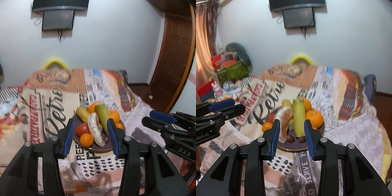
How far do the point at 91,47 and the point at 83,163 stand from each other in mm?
1354

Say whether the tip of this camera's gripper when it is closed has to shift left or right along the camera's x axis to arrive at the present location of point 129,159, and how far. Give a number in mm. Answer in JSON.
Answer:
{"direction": "right", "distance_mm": 33}

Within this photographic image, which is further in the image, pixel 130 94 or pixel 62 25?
pixel 62 25

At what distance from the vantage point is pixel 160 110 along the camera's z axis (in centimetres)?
146.8

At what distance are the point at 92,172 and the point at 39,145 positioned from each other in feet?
0.67

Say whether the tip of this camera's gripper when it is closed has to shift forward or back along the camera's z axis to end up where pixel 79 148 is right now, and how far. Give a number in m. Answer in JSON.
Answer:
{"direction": "forward", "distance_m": 0.115}

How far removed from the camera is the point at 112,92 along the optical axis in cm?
50.5

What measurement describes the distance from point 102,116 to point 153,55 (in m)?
2.19

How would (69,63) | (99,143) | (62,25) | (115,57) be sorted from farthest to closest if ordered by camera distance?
(115,57)
(69,63)
(62,25)
(99,143)

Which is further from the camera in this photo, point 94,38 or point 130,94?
point 94,38

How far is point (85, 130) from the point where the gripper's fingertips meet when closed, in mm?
138

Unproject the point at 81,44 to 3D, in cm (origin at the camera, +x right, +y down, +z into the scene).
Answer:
(-22.4, -74.7, 112.8)

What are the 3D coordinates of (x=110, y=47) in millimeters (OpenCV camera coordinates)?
(203, -793, 1305)

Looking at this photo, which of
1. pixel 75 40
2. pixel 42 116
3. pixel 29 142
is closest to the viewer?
pixel 29 142

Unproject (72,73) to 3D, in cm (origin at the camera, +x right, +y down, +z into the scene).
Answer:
(-16.7, -16.2, 58.8)

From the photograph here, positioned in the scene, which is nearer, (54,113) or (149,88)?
(54,113)

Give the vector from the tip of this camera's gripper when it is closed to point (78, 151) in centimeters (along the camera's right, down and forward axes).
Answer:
(-4.6, 12.4, 10.6)

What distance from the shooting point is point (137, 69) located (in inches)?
70.52

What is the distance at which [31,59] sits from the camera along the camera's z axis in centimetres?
95.2

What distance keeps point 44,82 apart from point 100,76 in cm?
35.0

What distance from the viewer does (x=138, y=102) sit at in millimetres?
493

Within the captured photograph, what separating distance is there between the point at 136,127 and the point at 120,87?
272 millimetres

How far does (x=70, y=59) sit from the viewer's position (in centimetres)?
120.0

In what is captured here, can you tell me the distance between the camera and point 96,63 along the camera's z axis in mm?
1398

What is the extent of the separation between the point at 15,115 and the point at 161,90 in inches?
93.29

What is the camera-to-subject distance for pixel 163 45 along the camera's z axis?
1.44 meters

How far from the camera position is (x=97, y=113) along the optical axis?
0.966 feet
